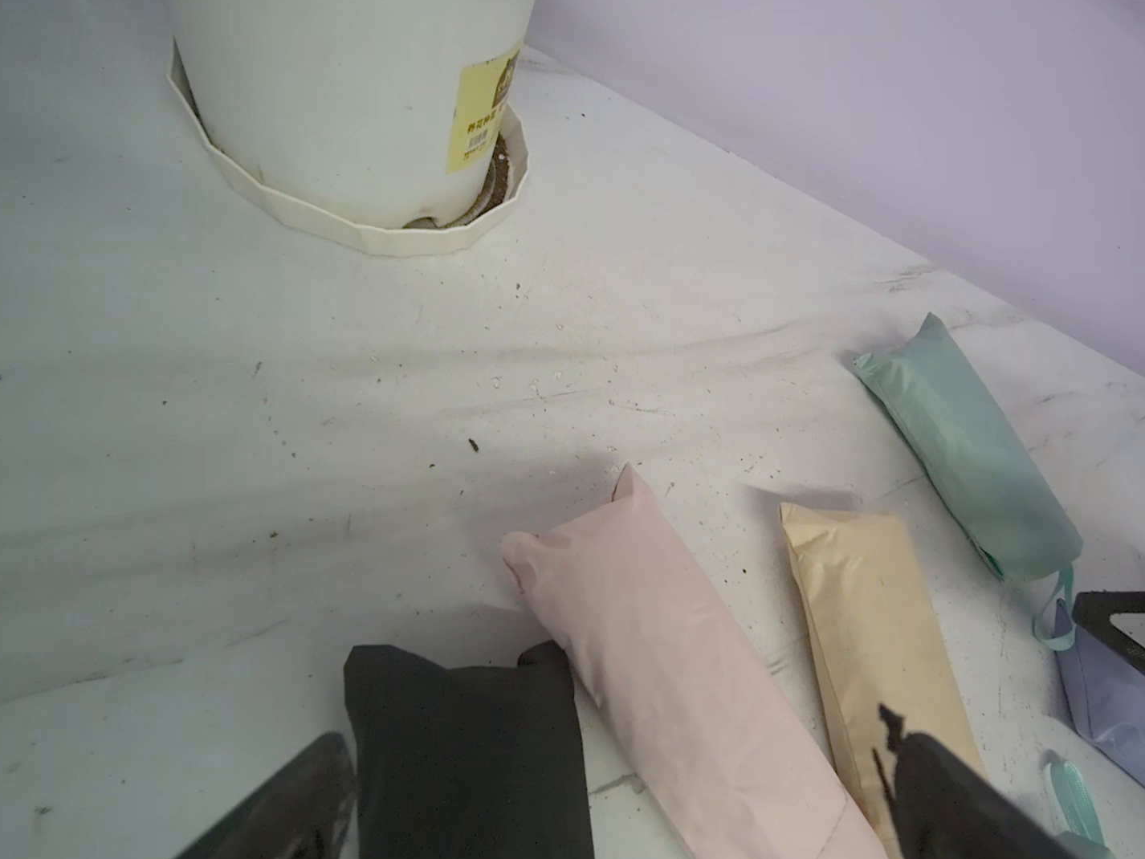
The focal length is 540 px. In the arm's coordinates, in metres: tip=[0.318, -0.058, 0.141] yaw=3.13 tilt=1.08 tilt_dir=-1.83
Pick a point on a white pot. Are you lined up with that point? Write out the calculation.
White pot: at (348, 82)
Where the gripper would land if lowered vertically: (508, 789)
Offset right in the picture: about -0.097 m
Offset up in the picture: about 0.205 m
Picture right, in the arm's axes = (cos(yaw), sin(yaw)) = (cos(3.13), sin(3.13)) = (-1.000, 0.012)
Picture up, in the arm's axes = (-sin(yaw), cos(yaw)) = (-0.012, -1.000)
Move = offset right * picture right + offset up * picture up = -0.097 * (-1.000, 0.012) + 0.205 * (-0.012, -1.000) = (0.095, -0.206) m
Target = tip + move = (0.318, -0.058) + (0.095, -0.206) = (0.413, -0.264) m
Distance to move = sqrt(0.095^2 + (-0.206)^2) = 0.227 m
Lined up (within 0.02 m)? 0.227 >= 0.02, so no
